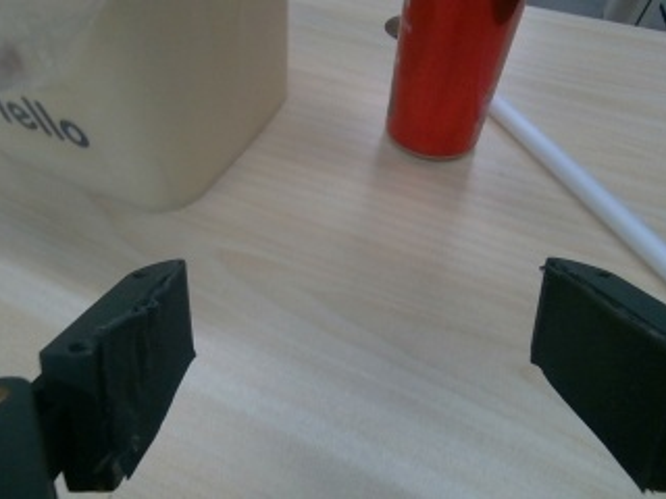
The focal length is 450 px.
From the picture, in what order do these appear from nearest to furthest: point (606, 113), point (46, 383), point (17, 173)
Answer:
1. point (46, 383)
2. point (17, 173)
3. point (606, 113)

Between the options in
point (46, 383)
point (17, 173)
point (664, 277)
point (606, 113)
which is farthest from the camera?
point (606, 113)

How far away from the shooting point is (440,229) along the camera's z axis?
9.27 inches

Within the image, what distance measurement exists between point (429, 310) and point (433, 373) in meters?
0.030

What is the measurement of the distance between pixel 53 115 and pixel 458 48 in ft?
0.620

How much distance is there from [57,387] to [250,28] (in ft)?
0.678

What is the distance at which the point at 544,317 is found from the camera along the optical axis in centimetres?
9.2

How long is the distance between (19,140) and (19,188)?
0.027m

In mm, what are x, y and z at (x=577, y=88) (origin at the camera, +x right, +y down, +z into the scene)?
(171, -113, 320)

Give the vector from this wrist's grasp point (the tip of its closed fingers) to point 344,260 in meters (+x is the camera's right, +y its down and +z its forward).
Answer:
(0.000, -0.001, 0.108)

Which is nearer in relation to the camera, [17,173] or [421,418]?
[421,418]

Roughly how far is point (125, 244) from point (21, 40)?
99mm

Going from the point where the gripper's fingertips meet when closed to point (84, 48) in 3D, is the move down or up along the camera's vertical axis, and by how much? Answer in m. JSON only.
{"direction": "up", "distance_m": 0.078}

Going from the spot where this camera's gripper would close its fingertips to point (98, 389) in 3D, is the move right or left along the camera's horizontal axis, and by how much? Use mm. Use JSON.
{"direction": "left", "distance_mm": 38}

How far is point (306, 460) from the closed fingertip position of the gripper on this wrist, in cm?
9.0

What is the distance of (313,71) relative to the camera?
32.1 cm

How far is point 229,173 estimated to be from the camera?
0.255 metres

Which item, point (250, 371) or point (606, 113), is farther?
point (606, 113)

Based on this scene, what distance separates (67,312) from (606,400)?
204 millimetres

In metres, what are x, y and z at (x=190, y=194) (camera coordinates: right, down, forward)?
(-0.075, -0.029, 0.235)

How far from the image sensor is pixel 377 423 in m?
0.175

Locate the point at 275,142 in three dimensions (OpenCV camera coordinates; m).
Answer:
(-0.035, -0.065, 0.273)

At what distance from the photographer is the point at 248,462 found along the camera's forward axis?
16.5 centimetres

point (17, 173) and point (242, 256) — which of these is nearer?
point (242, 256)

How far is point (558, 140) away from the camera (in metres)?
0.284

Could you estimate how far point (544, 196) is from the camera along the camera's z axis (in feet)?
0.829

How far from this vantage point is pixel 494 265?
223mm
